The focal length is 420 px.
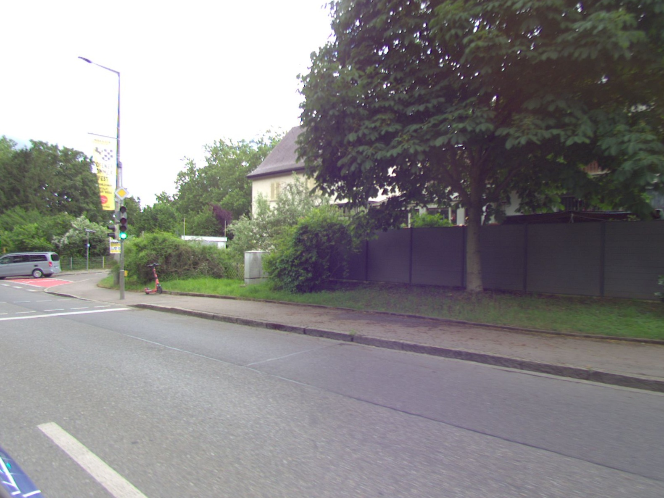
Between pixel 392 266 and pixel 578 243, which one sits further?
pixel 392 266

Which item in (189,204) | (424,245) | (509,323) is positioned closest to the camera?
(509,323)

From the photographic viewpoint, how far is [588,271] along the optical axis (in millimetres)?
10694

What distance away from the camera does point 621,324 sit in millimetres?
7853

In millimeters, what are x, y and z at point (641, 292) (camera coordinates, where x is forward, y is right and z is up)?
(9953, 7327, -1008)

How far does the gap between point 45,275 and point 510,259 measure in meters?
33.6

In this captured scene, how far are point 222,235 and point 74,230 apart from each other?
17.7 metres

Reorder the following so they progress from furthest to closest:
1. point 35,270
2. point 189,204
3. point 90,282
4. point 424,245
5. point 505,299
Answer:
point 189,204, point 35,270, point 90,282, point 424,245, point 505,299

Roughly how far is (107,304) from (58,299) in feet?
15.8

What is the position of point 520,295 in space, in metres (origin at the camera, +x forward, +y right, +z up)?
(11.12, 4.98, -1.19)

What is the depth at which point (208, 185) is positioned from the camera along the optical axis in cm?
7556

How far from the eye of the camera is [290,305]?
12217mm

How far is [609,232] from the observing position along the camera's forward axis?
409 inches

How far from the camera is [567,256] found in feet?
36.0

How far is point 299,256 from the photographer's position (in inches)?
536

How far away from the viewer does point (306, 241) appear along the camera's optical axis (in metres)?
13.7

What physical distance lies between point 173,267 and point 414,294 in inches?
497

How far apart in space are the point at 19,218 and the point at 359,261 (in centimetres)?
4289

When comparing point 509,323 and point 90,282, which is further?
point 90,282

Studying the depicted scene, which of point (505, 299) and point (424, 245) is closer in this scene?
point (505, 299)

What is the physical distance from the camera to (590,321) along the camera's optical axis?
26.7ft

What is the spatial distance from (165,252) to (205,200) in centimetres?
5608

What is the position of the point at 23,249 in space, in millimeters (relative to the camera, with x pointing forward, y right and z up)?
(36538, -26917, -59)
